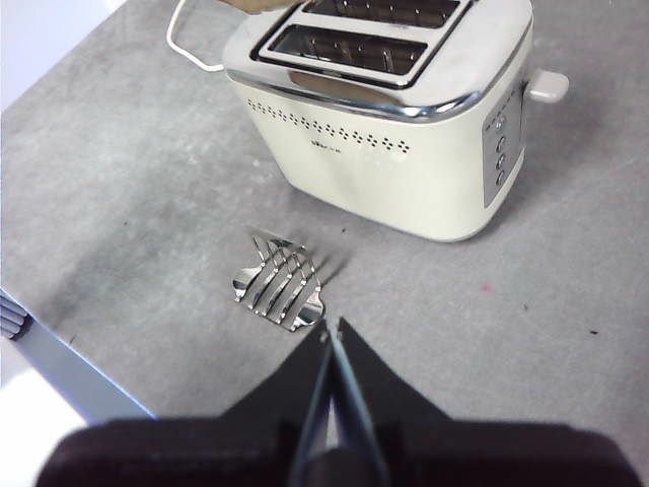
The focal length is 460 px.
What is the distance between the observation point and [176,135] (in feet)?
2.233

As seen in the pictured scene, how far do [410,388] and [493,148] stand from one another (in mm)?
311

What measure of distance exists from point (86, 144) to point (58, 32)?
0.353 meters

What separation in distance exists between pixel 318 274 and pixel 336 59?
0.692ft

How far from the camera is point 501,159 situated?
38.4cm

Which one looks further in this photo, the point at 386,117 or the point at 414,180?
the point at 414,180

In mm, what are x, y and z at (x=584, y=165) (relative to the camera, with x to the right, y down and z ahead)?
(252, -76, 461)

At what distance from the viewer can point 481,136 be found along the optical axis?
336 mm

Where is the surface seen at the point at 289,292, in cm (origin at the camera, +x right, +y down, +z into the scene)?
(-4.5, 5.3, 47.7)

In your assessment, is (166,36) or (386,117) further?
(166,36)

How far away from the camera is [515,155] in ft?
1.364

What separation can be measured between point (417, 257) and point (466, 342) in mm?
99

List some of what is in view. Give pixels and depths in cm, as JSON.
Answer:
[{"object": "toaster", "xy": [395, 133], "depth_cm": 33.3}, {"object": "rack", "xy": [279, 285], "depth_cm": 48.6}]

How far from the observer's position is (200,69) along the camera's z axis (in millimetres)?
760

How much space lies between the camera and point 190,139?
66.7cm

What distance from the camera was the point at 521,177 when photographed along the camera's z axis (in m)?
0.474

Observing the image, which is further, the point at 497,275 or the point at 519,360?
the point at 497,275

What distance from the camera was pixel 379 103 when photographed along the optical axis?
324 mm
